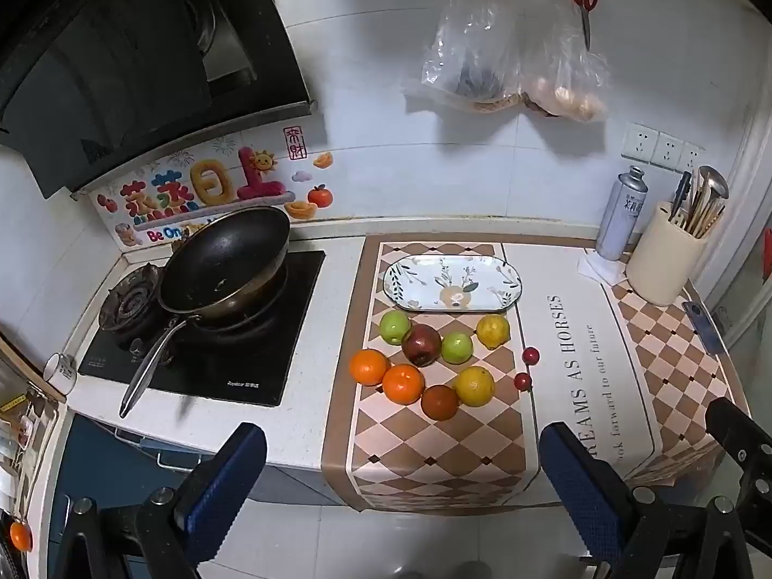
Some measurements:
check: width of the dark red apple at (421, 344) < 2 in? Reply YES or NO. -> NO
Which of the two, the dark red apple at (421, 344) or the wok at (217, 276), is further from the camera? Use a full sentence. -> Of the two, the dark red apple at (421, 344) and the wok at (217, 276), the farther is the wok.
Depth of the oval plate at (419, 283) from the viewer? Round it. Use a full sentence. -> In camera coordinates, the oval plate at (419, 283) has a depth of 68 cm.
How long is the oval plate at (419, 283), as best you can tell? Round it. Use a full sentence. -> Along its longest axis, the oval plate at (419, 283) measures 28 cm.
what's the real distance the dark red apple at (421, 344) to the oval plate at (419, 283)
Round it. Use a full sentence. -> As the crow flies, the dark red apple at (421, 344) to the oval plate at (419, 283) is 19 cm.
